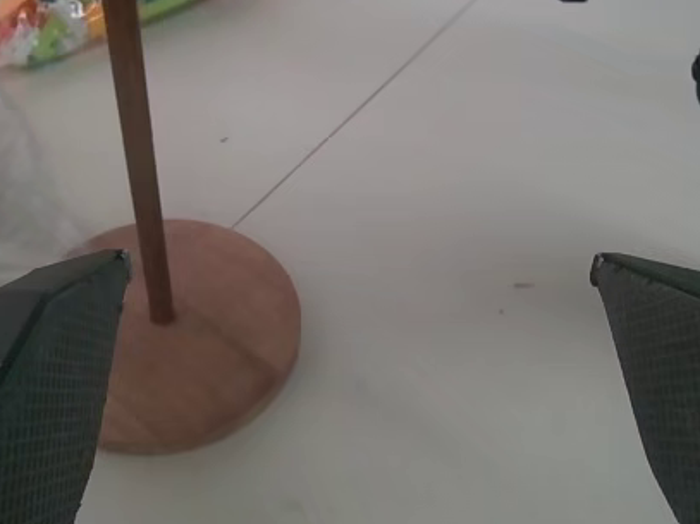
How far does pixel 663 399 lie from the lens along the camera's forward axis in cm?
8.9

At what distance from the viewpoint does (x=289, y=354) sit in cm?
32.1

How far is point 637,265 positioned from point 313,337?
0.250 meters

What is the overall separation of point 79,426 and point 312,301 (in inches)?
10.75

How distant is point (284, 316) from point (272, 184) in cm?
11.0

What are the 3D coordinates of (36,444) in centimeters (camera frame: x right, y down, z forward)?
(-3.2, 1.9, 6.8)

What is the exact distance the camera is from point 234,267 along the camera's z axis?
0.349m

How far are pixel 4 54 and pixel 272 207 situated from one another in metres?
0.243

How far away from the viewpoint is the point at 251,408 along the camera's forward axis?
301 millimetres

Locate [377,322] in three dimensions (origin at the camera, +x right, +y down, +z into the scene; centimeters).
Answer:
(1.3, 3.0, 34.9)

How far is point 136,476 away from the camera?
0.278 meters

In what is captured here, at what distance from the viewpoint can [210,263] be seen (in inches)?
13.74

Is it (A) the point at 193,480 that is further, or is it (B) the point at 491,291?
(B) the point at 491,291

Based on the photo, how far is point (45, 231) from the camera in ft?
1.176

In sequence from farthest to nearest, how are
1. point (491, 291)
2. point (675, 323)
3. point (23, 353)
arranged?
point (491, 291) → point (675, 323) → point (23, 353)

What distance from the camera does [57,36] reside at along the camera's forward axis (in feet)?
1.536

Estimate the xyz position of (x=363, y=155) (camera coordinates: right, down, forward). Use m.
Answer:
(0.009, -0.070, 0.442)

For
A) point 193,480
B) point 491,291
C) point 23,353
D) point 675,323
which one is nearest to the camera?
point 23,353

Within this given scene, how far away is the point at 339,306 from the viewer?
1.156 feet

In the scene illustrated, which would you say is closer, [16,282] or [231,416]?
[16,282]

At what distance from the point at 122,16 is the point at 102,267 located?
0.514 ft

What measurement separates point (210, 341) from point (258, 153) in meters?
0.157

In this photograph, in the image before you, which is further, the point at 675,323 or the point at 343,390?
the point at 343,390
